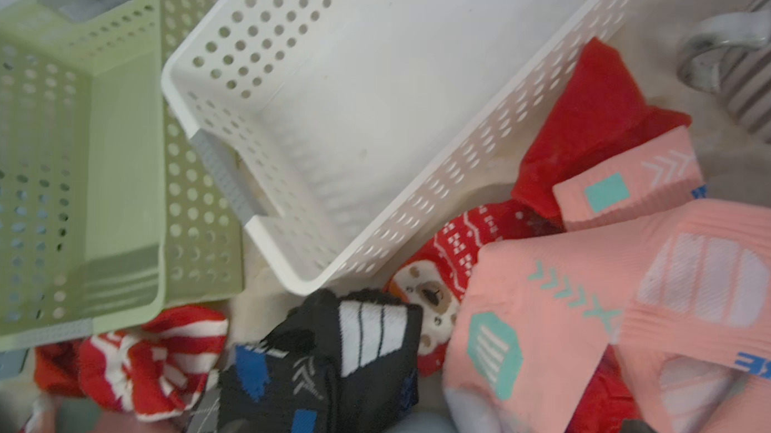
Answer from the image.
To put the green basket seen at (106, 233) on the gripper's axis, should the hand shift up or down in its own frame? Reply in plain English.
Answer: For pointing at the green basket seen at (106, 233), the required vertical shift in the gripper's own frame is down.
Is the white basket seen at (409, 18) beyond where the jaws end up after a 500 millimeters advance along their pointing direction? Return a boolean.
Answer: False
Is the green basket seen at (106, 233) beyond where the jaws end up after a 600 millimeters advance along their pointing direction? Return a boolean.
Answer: False
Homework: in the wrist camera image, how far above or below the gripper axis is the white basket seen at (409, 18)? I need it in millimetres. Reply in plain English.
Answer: The gripper's vertical error to the white basket seen at (409, 18), expressed in its own frame, is 87 millimeters up.
